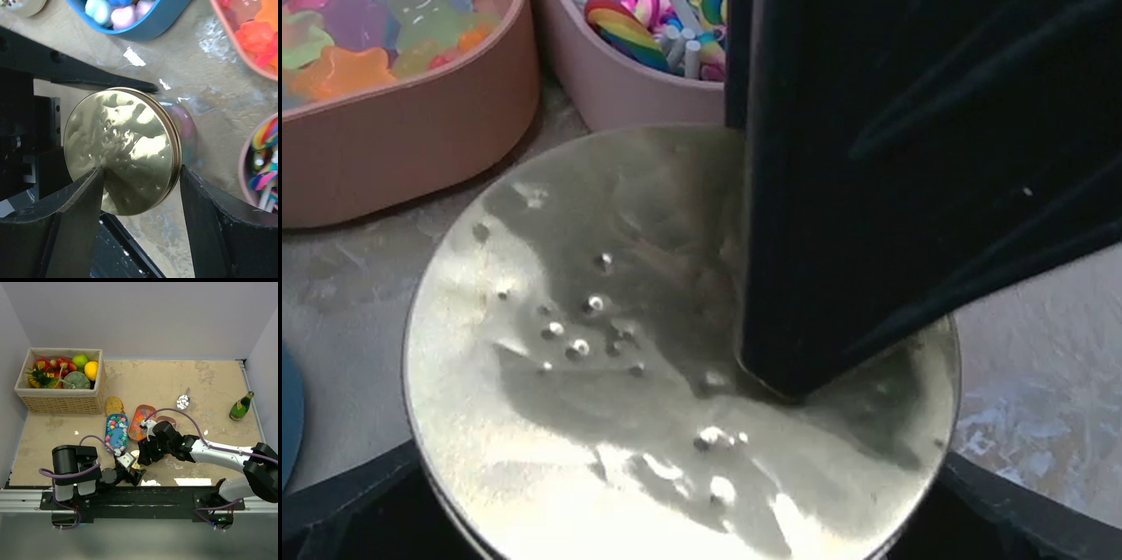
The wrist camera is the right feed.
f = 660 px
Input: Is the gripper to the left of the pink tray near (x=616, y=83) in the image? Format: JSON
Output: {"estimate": false}
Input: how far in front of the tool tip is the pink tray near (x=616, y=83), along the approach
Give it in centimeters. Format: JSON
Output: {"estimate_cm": 6.8}
